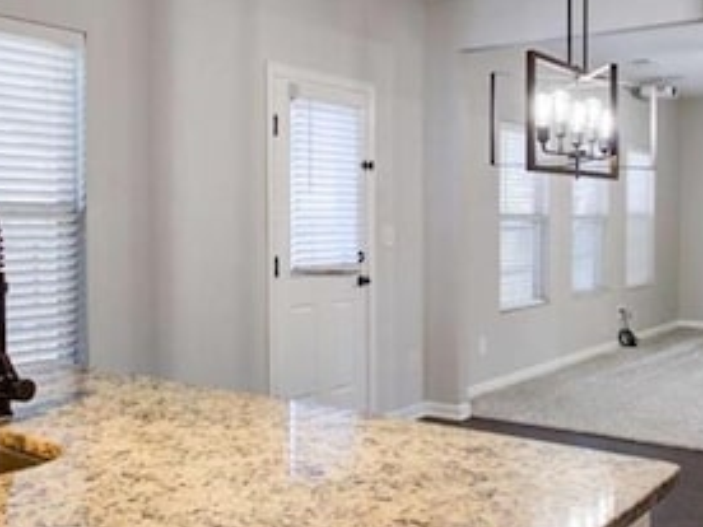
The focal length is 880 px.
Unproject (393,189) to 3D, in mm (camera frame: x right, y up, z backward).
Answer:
(266, 461, -5499)

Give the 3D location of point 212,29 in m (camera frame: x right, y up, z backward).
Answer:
(-0.66, 1.12, -4.23)

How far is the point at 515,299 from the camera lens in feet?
23.5

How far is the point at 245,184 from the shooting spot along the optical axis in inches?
175

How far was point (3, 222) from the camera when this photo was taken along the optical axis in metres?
3.45

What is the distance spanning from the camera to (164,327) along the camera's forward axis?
403cm

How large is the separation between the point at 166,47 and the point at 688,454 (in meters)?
3.49

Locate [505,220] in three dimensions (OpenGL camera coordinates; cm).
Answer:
(123, 34, -700)

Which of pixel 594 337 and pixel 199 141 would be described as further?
pixel 594 337

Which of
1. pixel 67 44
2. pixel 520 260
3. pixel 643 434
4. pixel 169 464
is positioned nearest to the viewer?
pixel 169 464

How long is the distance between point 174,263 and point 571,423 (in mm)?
2808

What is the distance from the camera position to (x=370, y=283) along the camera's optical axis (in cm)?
528

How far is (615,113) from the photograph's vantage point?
3.74 metres

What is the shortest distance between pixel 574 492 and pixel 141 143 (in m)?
3.07

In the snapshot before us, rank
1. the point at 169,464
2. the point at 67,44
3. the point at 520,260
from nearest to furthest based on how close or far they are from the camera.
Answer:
the point at 169,464 < the point at 67,44 < the point at 520,260

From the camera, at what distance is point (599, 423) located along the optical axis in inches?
216

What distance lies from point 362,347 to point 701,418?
2.27 m

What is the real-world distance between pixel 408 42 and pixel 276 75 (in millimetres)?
1355

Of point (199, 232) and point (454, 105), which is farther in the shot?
point (454, 105)

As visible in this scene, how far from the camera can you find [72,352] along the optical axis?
373cm

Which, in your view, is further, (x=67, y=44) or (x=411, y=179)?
(x=411, y=179)

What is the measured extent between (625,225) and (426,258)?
3.93m

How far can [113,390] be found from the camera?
6.90 ft
